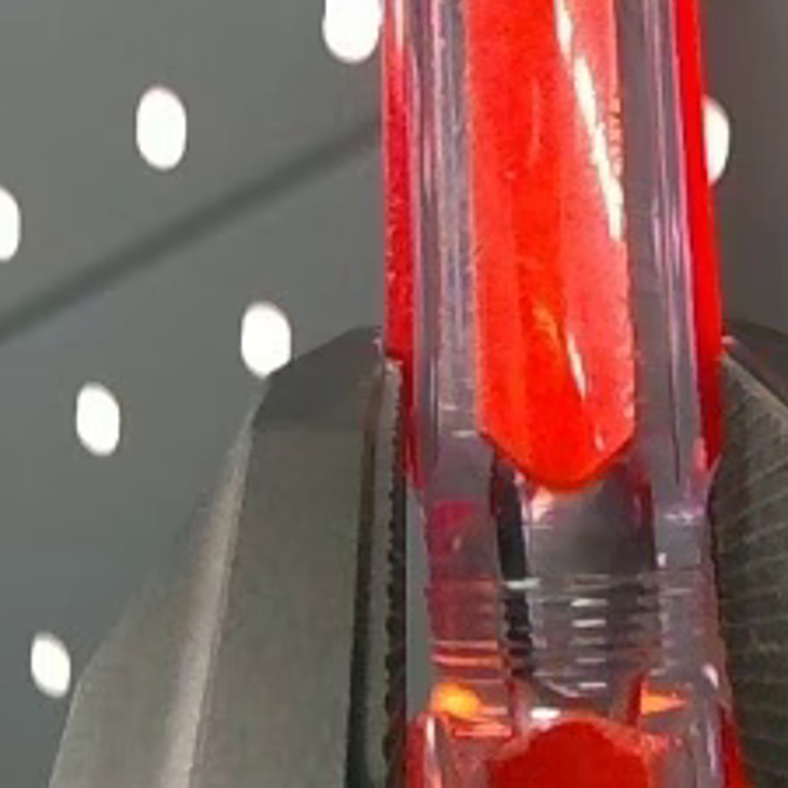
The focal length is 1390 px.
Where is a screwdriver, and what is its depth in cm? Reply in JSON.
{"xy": [555, 295], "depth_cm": 9.0}
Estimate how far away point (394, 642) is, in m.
0.07
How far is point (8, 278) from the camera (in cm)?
14.8
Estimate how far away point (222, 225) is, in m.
0.14
